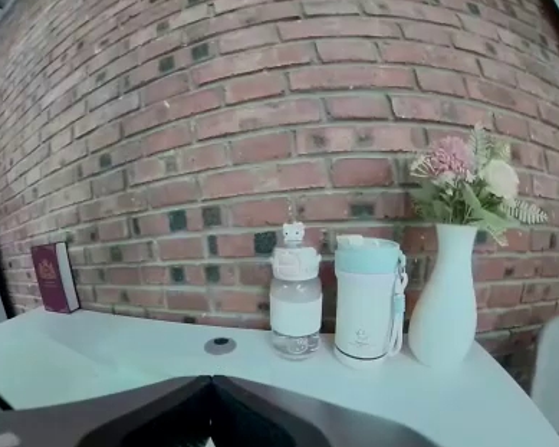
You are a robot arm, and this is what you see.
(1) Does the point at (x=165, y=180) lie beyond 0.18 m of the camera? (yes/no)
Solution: yes
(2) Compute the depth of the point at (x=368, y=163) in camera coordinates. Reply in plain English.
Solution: The range from the camera to the point at (x=368, y=163) is 0.388 m.
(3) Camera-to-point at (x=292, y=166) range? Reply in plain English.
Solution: Seen from the camera, the point at (x=292, y=166) lies at a depth of 0.395 m.
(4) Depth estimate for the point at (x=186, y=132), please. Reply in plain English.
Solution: The range from the camera to the point at (x=186, y=132) is 0.400 m.
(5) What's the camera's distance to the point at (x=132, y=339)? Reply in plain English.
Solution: The camera is separated from the point at (x=132, y=339) by 0.320 m.
